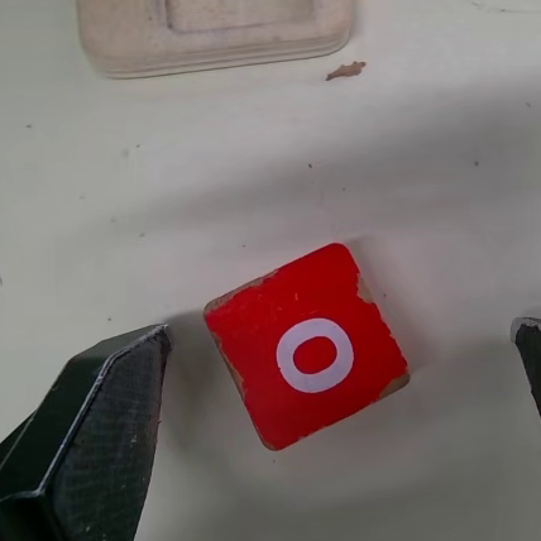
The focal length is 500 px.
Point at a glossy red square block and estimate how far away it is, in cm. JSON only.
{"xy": [305, 346], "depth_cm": 9.7}
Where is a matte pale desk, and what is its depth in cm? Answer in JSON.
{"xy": [510, 153], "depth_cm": 11.6}
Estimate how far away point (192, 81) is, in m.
0.12
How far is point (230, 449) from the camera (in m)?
0.10
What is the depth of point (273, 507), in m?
0.10
